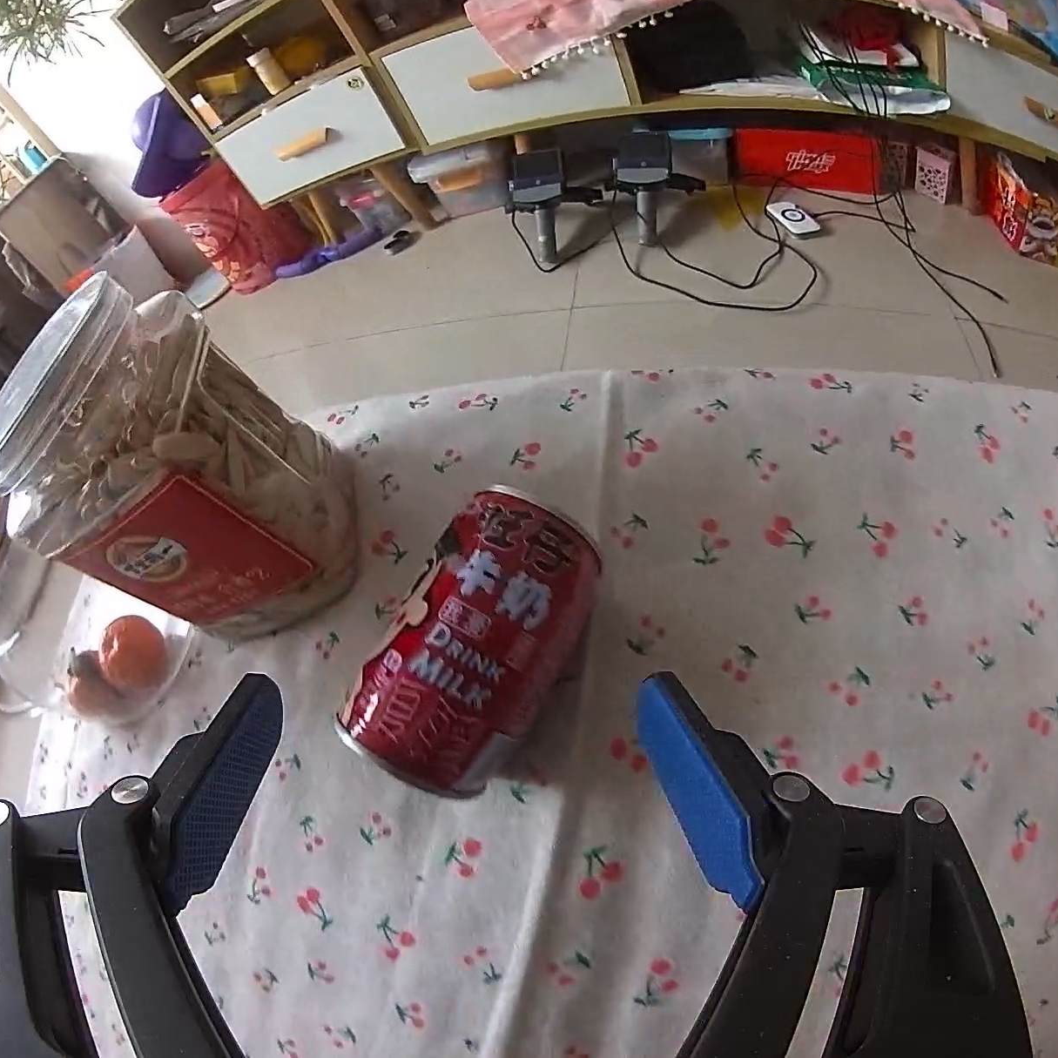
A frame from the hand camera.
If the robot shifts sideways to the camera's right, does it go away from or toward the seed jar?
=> away from
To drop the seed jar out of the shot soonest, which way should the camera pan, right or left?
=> right
